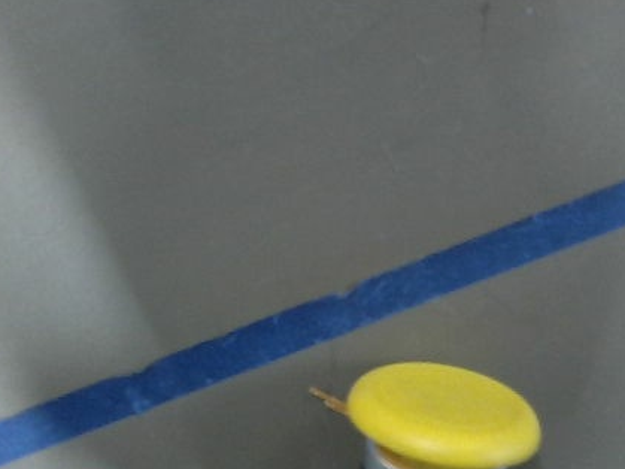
Q: the camera and point (510, 271) less than 0.13 meters apart?
A: no
Q: So how far away from us is point (212, 293) in this picture?
A: about 0.165 meters
Q: Please tell me the depth of point (460, 187) as seen from the camera.
A: about 0.161 meters
Q: Point (126, 141) — depth?
A: about 0.161 meters
Q: How far would I have to move to get from point (621, 160) to point (212, 293) in a straight line?
A: about 0.102 meters
Q: what is distance between point (510, 271) and point (557, 268)
A: about 0.011 meters
Q: How far away does point (27, 67) sit from the point where this was shot?
A: about 0.158 meters
